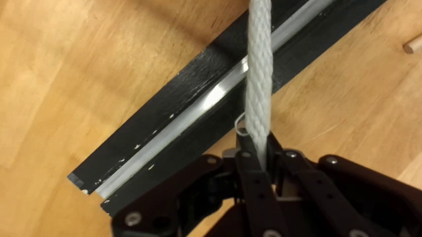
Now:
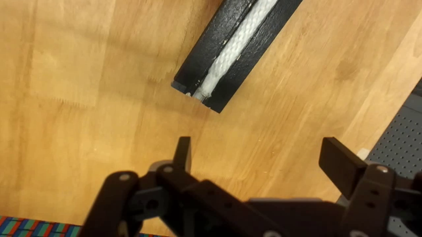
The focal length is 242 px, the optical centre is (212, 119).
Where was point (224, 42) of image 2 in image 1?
[136, 147]
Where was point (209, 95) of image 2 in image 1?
[108, 200]
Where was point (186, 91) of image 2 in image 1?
[83, 187]
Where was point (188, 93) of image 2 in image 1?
[85, 190]
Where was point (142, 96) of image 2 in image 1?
[60, 171]
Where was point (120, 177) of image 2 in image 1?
on the gripper
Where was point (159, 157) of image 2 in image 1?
out of view
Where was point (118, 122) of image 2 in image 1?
[28, 191]
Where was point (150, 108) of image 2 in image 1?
[66, 186]
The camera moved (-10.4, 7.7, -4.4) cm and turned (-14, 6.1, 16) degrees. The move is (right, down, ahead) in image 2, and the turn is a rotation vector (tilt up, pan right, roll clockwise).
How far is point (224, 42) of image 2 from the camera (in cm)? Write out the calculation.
In image 1: (136, 147)
Lens distortion: small
With the camera's turn undone = (136, 147) rotated by (14, -6.1, -16) degrees = (111, 112)
Disparity in x = 111 - 224 = -113 px
Pixels from centre = 111 - 212 = -101 px
Depth = (focal length * move right - pixels from centre * move ahead) / disparity = (242 * (-10.4) - (-101) * (-4.4)) / (-113) = (-2516.8 - 444.4) / (-113) = -2961.2 / (-113) = 26.2 cm
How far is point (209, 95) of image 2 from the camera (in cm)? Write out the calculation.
In image 1: (108, 200)
Lens distortion: small
With the camera's turn undone = (108, 200) rotated by (14, -6.1, -16) degrees = (102, 169)
Disparity in x = 102 - 209 = -107 px
Pixels from centre = 102 - 212 = -110 px
Depth = (focal length * move right - pixels from centre * move ahead) / disparity = (242 * (-10.4) - (-110) * (-4.4)) / (-107) = (-2516.8 - 484) / (-107) = -3000.8 / (-107) = 28.0 cm
